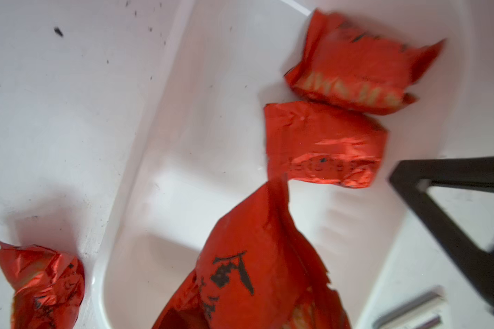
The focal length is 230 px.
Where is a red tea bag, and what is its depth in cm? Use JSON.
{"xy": [326, 144], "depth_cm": 15.8}
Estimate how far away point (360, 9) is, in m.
0.180
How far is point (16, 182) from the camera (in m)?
0.162
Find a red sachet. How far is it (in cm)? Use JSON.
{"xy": [356, 70], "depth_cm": 14.8}
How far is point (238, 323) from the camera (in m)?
0.067
